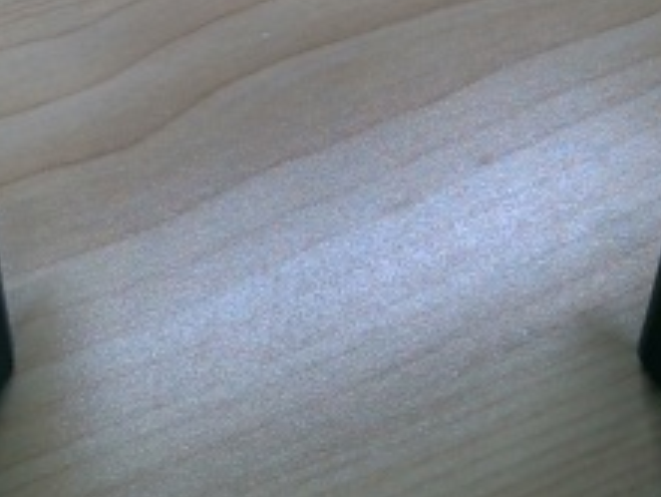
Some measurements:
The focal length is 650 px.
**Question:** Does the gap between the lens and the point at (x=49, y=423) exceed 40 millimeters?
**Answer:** yes

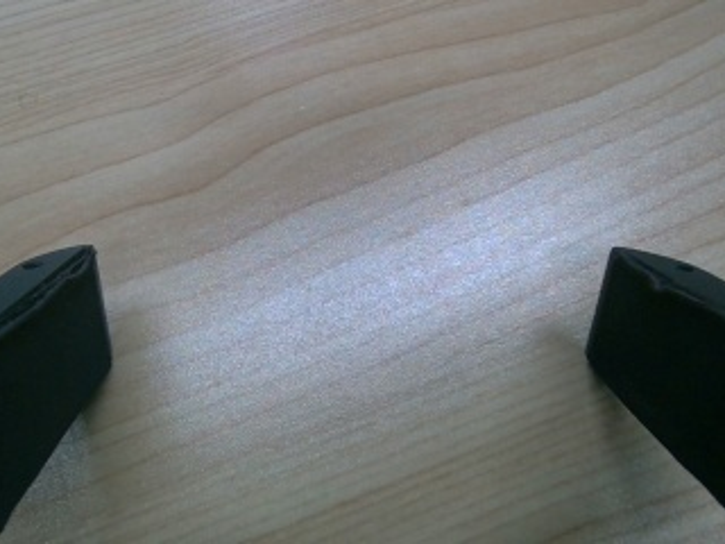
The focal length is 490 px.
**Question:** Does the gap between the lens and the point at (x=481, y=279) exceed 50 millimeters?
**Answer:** yes

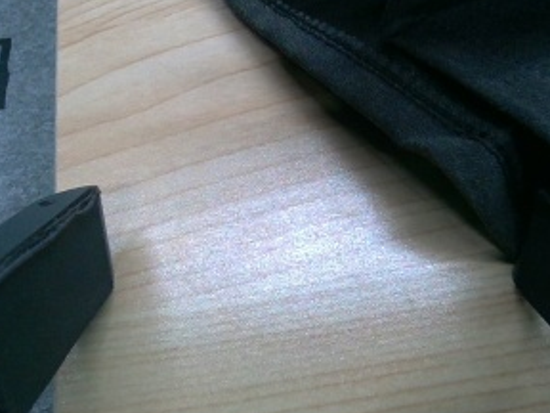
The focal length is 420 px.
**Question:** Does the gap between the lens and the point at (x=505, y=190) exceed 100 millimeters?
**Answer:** no

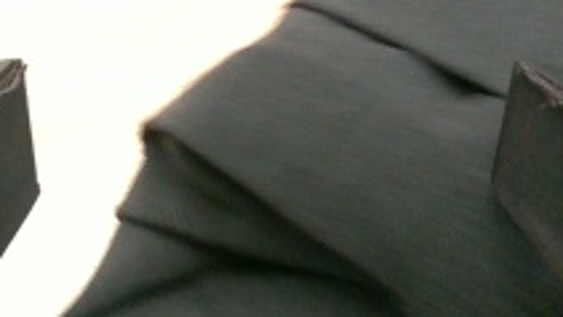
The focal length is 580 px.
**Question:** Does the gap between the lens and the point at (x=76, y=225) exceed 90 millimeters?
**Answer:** yes

